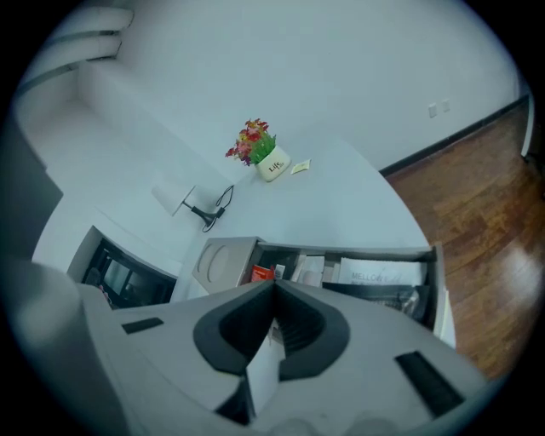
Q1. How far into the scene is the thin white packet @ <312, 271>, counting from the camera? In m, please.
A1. approx. 0.145 meters

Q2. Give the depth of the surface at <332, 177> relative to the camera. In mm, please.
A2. approx. 248 millimeters

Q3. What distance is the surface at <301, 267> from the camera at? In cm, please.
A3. approx. 15.8 centimeters

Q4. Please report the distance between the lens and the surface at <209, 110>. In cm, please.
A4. approx. 54.0 centimeters

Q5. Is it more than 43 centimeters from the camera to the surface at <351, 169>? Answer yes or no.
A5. no

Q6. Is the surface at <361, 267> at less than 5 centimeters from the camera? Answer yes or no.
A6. no

